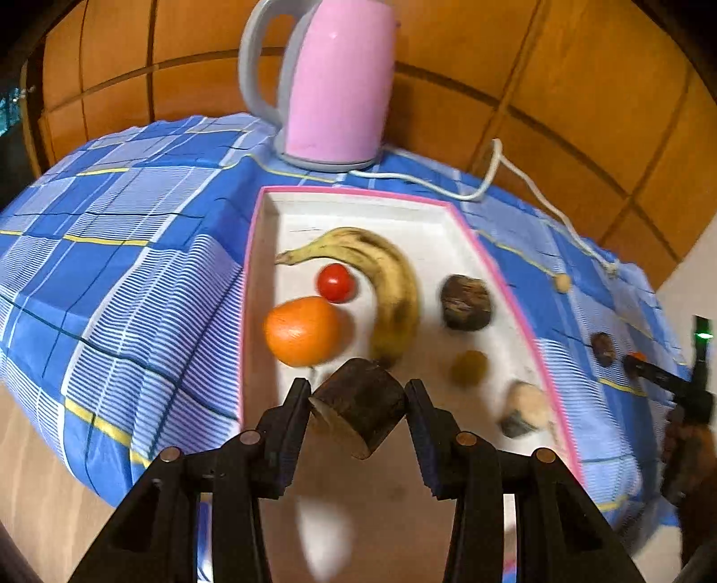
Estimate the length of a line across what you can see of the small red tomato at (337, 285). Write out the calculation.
Real span ≈ 2.9 cm
Edge pixels: (321, 269), (352, 300)
Span in the image = √((352 − 321)² + (300 − 269)²) = 44 px
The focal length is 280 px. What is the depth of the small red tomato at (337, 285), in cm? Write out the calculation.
Depth = focal length × real span / span in the image = 280 × 2.9 / 44 = 18.5 cm
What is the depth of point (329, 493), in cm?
11.6
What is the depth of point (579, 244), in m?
0.409
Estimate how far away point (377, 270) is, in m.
0.187
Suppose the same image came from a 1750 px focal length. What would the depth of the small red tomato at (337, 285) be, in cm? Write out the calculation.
Depth = focal length × real span / span in the image = 1750 × 2.9 / 44 = 115.3 cm
